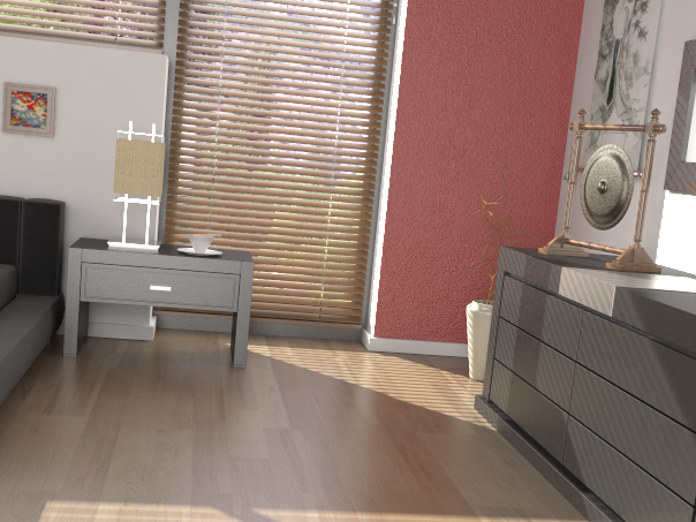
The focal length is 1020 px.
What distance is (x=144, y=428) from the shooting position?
3075mm

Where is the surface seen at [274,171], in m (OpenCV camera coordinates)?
(-0.33, -0.41, 4.68)

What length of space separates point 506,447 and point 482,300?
1144 millimetres

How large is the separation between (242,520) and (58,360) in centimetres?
173

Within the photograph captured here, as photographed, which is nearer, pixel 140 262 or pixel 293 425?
pixel 293 425

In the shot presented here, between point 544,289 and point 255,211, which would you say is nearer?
point 544,289

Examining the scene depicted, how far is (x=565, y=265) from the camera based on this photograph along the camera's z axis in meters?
3.09

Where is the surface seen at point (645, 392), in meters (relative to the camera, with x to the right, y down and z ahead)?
(0.71, 0.31, 2.39)

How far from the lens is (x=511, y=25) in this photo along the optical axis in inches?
180

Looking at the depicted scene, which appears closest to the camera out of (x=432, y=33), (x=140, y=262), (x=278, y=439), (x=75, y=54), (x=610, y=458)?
(x=610, y=458)

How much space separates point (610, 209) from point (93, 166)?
217cm

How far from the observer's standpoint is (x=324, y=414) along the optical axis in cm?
344

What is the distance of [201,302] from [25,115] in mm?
1083

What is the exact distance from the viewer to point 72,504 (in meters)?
2.39

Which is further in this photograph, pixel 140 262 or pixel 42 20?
pixel 42 20

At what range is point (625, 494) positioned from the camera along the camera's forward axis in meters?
2.45

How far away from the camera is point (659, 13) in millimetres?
3790

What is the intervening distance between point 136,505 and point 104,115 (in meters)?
2.27

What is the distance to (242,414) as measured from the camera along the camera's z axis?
11.0 feet

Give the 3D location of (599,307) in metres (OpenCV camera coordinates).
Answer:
(0.67, 0.12, 2.70)

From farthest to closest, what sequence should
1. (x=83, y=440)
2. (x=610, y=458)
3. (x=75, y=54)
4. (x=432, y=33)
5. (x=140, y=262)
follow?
(x=432, y=33) → (x=75, y=54) → (x=140, y=262) → (x=83, y=440) → (x=610, y=458)

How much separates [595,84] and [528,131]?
41 centimetres

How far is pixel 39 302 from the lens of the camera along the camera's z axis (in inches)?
158
